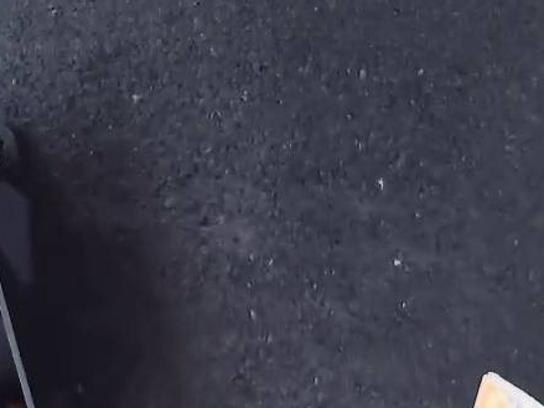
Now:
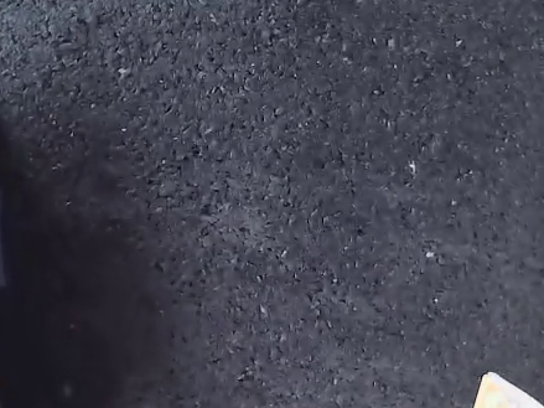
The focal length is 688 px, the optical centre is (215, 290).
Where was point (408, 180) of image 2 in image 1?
[377, 195]
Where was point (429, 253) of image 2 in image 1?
[396, 261]
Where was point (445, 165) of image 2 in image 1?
[409, 181]
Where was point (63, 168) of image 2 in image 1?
[81, 181]
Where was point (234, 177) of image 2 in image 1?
[229, 192]
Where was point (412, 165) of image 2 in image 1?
[380, 182]
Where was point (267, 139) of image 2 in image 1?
[256, 158]
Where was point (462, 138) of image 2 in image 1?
[424, 157]
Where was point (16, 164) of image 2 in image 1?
[40, 177]
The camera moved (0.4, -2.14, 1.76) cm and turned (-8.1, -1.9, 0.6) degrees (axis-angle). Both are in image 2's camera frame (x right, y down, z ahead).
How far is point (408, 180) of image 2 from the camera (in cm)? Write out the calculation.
Same point in image 1: (377, 195)
Lens distortion: too large to triangulate
Estimated depth ≈ 12.8 cm
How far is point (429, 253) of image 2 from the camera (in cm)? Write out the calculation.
Same point in image 1: (396, 261)
Lens distortion: too large to triangulate
Estimated depth ≈ 13.3 cm
